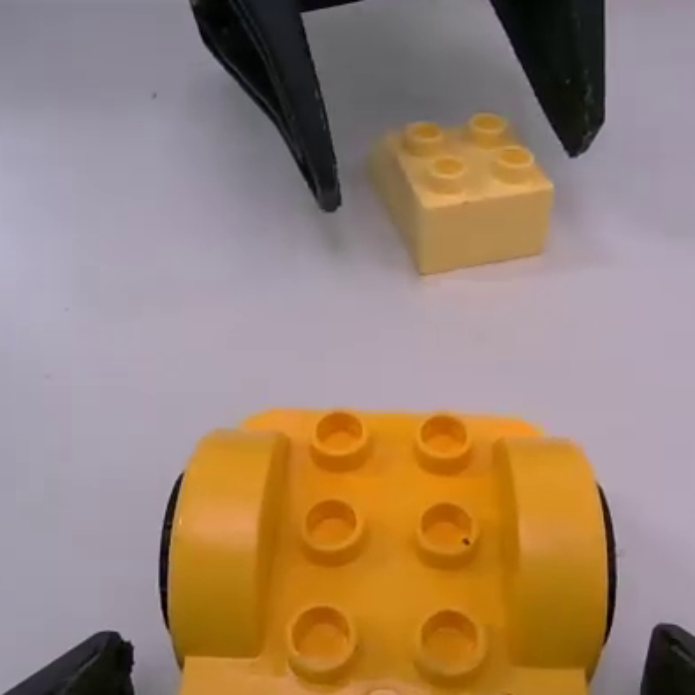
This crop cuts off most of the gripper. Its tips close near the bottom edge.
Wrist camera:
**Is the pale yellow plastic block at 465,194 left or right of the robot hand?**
The pale yellow plastic block at 465,194? right.

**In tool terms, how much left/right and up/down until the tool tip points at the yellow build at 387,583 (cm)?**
About 0.0 centimeters to the left and 1.5 centimeters up.

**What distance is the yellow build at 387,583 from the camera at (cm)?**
Maybe 8.9 centimeters.

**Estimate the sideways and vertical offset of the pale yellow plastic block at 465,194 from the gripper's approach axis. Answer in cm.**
To line the gripper up with the pale yellow plastic block at 465,194 in its own frame, it should move 1.8 centimeters to the right and 4.9 centimeters up.

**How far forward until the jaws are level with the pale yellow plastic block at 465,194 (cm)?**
Something like 9.5 centimeters.

